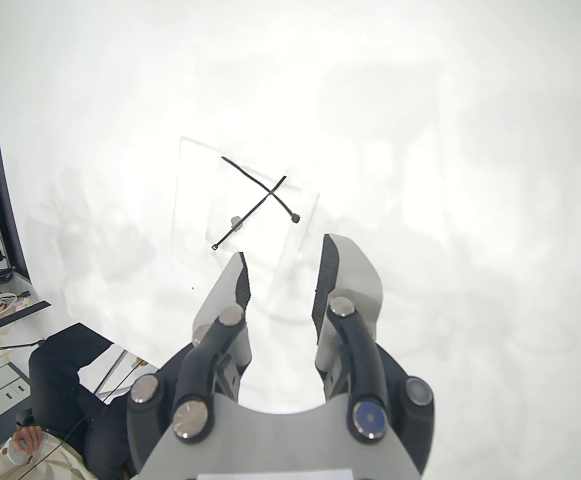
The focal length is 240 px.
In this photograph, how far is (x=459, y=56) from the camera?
0.126 metres

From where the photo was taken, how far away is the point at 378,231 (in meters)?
0.172

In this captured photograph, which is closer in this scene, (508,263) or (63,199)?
(508,263)

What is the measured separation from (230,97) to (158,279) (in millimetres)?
209

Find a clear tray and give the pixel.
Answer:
(194, 179)

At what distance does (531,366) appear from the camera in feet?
0.510

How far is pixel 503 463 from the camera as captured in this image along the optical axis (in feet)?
0.591

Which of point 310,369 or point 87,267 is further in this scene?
point 87,267

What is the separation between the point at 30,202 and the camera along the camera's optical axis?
1.062 ft

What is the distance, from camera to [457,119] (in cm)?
13.6

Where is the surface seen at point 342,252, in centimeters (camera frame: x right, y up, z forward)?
(2.2, -0.7, 10.1)

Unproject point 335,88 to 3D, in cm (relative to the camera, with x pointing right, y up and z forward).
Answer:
(3.0, 9.9, 15.5)

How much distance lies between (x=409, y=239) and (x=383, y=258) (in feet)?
0.077

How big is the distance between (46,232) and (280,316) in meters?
0.374

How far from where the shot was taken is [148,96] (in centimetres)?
20.8

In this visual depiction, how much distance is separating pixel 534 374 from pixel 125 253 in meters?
0.404

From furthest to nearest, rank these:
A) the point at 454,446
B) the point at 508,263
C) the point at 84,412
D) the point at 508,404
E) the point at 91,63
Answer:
the point at 84,412
the point at 91,63
the point at 454,446
the point at 508,404
the point at 508,263

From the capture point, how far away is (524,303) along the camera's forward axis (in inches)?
5.84
